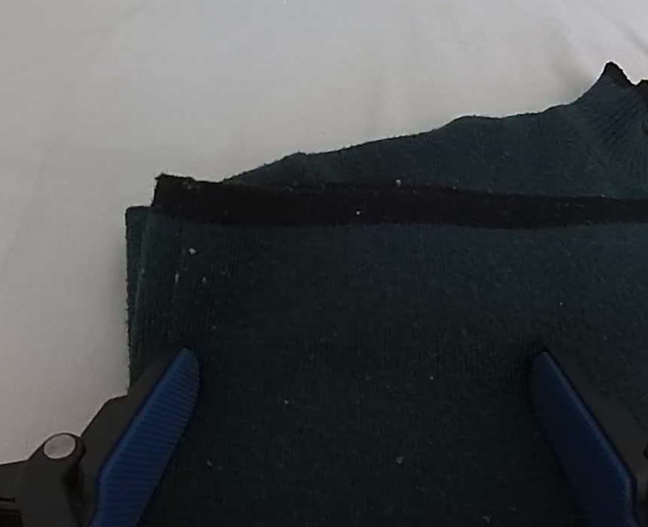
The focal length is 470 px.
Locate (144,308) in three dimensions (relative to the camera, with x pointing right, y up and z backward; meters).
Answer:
(-0.047, -0.012, -0.116)

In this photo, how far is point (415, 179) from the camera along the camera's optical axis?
0.477 feet

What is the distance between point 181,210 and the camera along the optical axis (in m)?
0.132

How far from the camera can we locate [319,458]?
9.8 centimetres

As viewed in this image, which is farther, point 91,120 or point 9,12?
point 9,12

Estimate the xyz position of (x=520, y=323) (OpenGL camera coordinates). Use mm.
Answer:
(52, -17, -116)

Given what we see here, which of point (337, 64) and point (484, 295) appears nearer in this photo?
point (484, 295)

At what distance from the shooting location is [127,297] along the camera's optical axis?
12.1 cm

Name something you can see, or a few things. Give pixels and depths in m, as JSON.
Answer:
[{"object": "white bed", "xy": [209, 41], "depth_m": 0.219}, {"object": "dark green sweater", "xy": [512, 344], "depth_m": 0.113}]

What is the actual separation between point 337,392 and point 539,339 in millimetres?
55

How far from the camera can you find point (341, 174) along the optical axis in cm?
14.5

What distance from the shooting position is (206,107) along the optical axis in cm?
18.1

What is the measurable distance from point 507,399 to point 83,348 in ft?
0.362

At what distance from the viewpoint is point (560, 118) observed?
6.63 inches

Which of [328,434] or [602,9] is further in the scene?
[602,9]

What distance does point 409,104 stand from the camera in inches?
7.28

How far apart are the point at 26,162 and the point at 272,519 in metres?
0.160

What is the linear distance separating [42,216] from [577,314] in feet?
0.572
